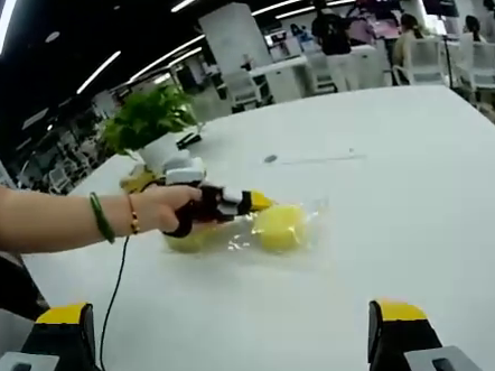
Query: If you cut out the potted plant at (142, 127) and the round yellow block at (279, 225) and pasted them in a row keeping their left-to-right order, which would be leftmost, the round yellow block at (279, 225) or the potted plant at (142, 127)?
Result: the potted plant
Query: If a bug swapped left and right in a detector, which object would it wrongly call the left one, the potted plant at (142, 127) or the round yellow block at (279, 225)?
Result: the round yellow block
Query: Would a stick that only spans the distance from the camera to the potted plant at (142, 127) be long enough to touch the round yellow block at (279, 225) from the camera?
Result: yes
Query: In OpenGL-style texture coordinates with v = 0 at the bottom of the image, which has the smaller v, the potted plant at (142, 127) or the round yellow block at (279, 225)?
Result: the round yellow block
